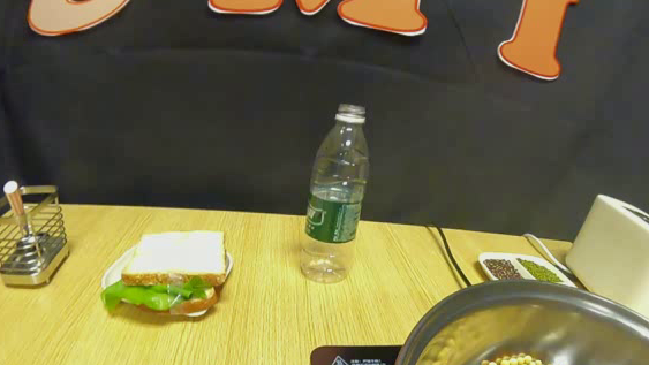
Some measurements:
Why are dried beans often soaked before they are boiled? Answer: To shorten the cooking time
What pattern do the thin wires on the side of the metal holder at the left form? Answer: Grid
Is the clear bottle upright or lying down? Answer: Upright
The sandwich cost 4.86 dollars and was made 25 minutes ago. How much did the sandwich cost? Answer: The sandwich cost 4.86 dollars.
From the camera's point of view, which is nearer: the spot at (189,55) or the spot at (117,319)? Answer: The spot at (117,319).
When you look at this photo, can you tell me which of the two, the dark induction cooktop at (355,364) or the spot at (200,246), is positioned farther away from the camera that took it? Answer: the spot at (200,246)
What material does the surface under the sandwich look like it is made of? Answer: Wood
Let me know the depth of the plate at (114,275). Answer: About 364mm.
